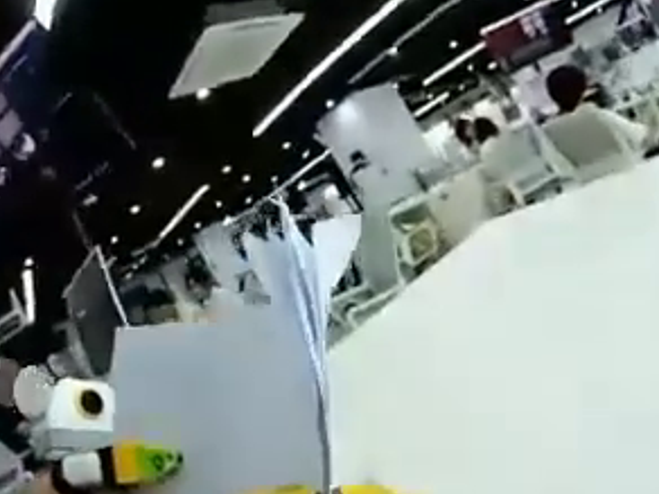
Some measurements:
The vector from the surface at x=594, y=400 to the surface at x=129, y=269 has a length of 5.3 m.
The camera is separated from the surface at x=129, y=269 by 5.0 m.
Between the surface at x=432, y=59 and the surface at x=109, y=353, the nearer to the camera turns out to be the surface at x=109, y=353.
